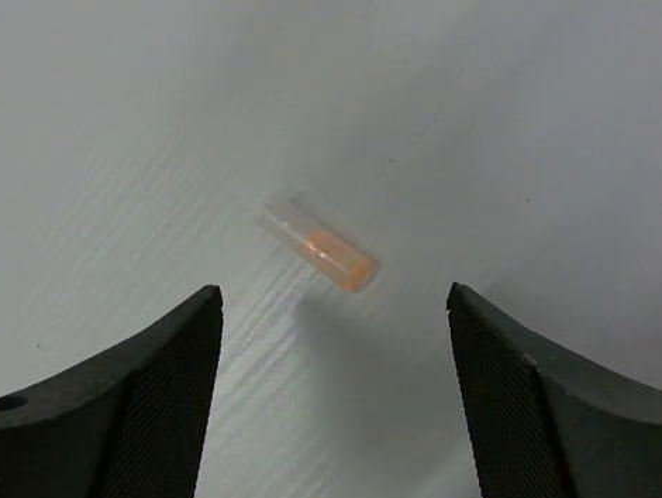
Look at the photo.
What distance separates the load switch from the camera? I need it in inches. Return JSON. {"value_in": null}
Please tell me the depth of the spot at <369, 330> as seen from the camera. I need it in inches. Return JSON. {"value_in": 7.0}
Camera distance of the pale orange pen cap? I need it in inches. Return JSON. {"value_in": 7.3}
